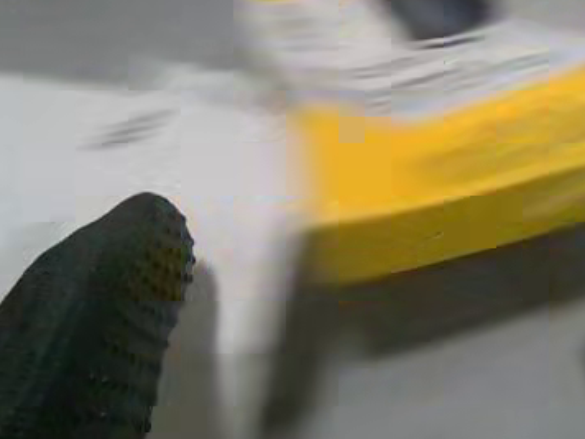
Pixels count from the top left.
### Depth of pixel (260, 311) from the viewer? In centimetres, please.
approx. 11.0 cm

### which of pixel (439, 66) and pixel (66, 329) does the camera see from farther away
pixel (439, 66)

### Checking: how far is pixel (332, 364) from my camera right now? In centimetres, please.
approx. 13.5 cm

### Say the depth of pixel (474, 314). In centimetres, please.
approx. 13.4 cm

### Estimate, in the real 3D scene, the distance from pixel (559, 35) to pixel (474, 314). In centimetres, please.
approx. 7.1 cm

